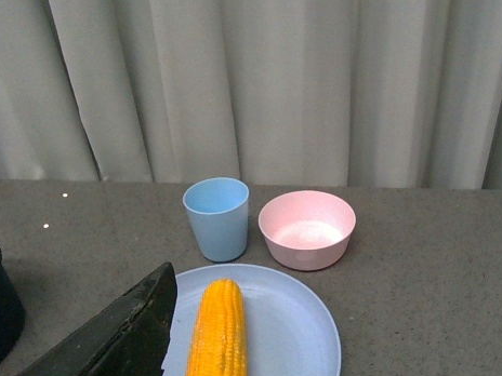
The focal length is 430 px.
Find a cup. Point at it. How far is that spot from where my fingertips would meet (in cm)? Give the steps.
Where the fingertips would meet: pixel (342, 273), depth ≈ 10.0 cm
Cup: pixel (216, 218), depth ≈ 48.4 cm
Ahead = object depth - fingertip depth = 48.4 - 10.0 = 38.4 cm
Right of the fingertips ≈ -11.1 cm
Down from the fingertips ≈ 2.4 cm
Straight-line distance = sqrt(ahead^2 + right^2 + down^2) = sqrt(38.4^2 + (-11.1)^2 + 2.4^2) = 40.0 cm
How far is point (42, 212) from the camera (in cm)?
62.2
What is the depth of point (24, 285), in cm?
49.6
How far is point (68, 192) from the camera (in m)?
0.667
